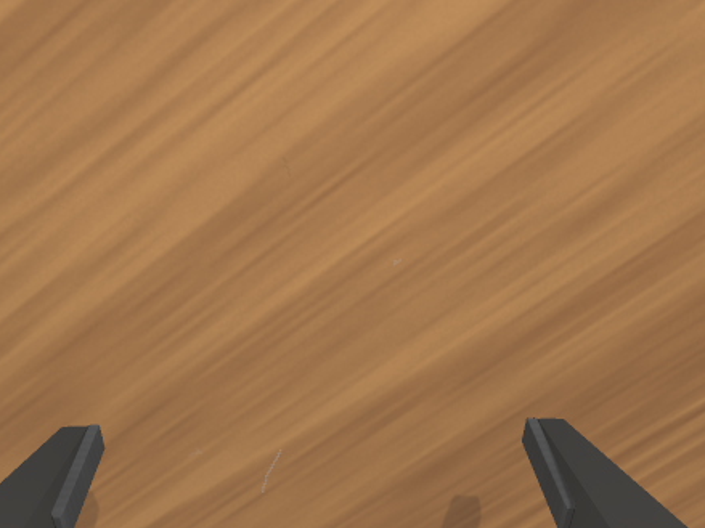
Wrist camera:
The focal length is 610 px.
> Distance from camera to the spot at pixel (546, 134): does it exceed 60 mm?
yes
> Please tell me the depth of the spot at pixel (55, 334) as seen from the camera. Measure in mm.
108 mm
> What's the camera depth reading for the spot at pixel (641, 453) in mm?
129 mm
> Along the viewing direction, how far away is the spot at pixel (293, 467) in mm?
123 mm
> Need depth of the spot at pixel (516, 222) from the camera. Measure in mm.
110 mm
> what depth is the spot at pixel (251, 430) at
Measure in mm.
119 mm
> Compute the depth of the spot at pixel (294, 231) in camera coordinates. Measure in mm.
106 mm
